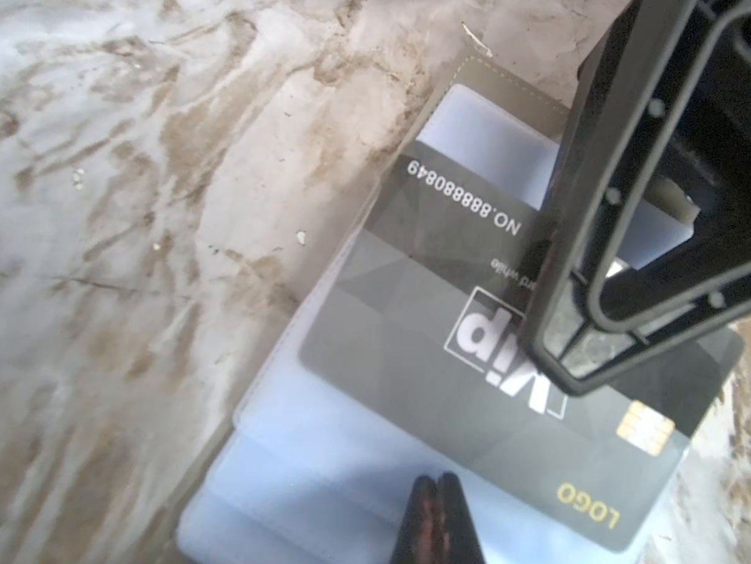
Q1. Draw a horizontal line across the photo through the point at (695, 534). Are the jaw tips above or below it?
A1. above

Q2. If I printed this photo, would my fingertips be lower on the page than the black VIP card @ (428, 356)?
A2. yes

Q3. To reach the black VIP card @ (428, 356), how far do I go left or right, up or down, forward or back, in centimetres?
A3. 0.2 cm to the left, 3.0 cm up, 0.9 cm forward

